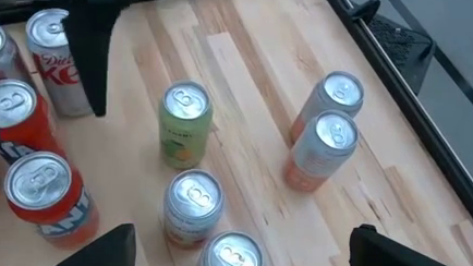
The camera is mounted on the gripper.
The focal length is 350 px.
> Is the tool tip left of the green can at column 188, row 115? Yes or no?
no
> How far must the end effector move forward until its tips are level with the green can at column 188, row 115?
0.310 m from the fingertips.
